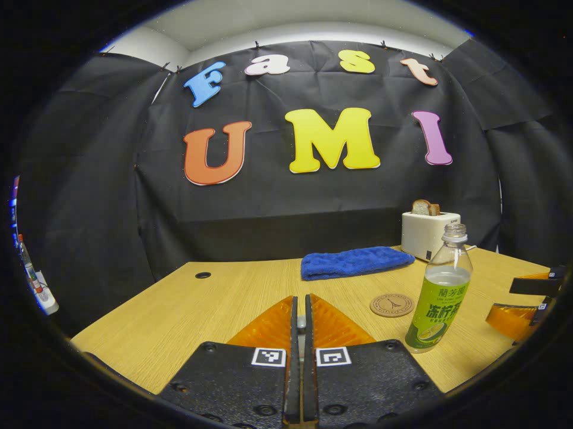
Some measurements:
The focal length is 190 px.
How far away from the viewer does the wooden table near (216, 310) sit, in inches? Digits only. 12.8
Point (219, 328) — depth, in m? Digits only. 0.265
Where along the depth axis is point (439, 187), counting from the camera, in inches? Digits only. 22.1
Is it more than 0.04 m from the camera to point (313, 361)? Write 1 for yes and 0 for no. 1
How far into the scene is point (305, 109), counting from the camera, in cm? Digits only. 63.6
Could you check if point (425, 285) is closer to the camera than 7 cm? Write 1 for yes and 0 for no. 0
